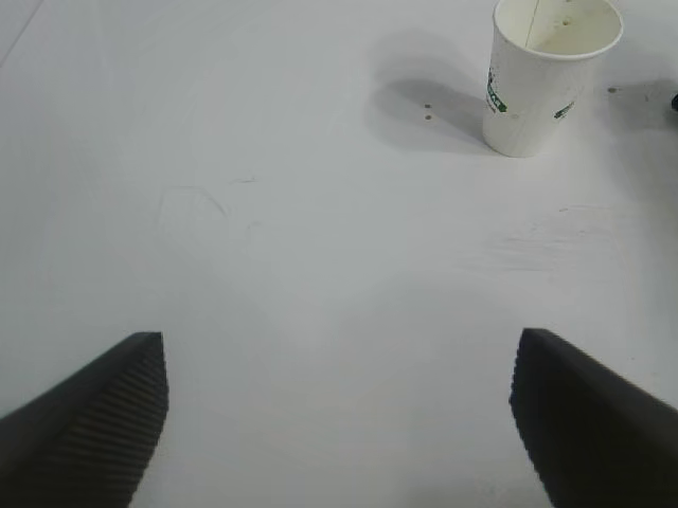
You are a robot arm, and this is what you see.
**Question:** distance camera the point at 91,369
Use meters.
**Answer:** 0.097

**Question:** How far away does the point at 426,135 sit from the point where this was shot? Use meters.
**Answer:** 0.475

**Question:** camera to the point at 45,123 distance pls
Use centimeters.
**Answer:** 50.3

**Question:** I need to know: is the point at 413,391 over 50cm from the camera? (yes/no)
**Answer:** No

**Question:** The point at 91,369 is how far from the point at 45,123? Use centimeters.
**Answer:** 48.4

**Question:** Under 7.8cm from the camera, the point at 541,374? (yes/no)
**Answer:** No

